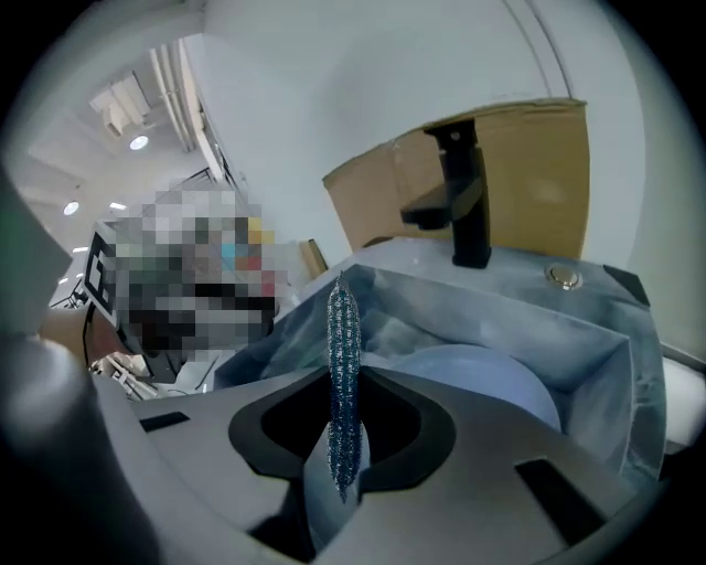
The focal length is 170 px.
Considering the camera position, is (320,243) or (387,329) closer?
(387,329)

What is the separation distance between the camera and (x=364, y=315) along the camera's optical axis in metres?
0.40

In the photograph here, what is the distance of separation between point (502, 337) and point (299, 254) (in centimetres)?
107.3

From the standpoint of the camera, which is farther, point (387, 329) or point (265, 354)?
point (387, 329)

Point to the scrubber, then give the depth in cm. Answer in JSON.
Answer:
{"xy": [344, 354], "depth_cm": 9.8}

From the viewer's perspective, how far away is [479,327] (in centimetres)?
19.2

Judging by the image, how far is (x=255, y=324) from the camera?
0.13 metres

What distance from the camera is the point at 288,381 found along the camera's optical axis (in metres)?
0.08

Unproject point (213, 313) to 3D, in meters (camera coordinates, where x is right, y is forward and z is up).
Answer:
(-0.115, 0.114, -0.027)

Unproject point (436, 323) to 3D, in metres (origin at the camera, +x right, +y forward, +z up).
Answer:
(0.142, 0.260, -0.072)

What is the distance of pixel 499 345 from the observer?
0.585 feet

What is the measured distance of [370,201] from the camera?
0.40m

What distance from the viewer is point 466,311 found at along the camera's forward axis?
0.645 feet

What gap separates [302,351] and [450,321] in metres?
0.28

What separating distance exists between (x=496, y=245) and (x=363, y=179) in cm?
32.5

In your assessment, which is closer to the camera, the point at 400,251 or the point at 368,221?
the point at 400,251

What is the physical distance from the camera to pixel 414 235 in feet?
1.15

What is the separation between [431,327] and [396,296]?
8.5 cm
